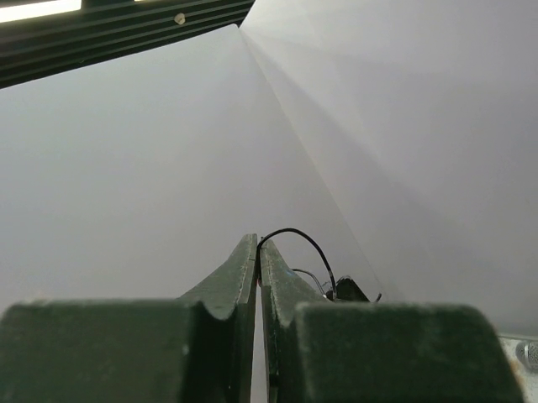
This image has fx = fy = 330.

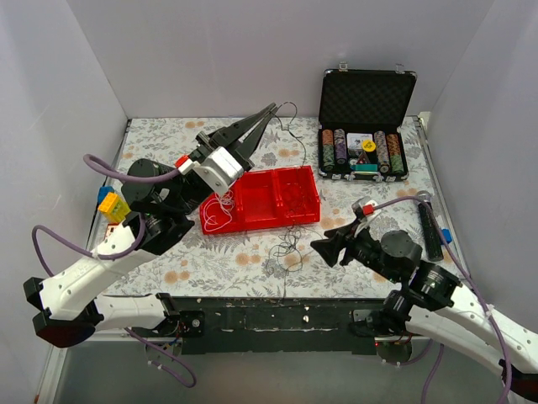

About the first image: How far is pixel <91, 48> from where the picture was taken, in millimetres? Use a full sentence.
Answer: Pixel <91, 48> appears at a camera distance of 2593 millimeters.
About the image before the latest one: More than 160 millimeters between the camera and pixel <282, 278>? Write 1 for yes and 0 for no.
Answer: 0
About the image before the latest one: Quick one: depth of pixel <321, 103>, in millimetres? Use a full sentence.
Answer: From where the picture was taken, pixel <321, 103> is about 817 millimeters away.
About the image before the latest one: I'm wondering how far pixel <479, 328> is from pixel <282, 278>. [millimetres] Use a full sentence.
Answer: Between pixel <282, 278> and pixel <479, 328>, the distance is 64 millimeters.
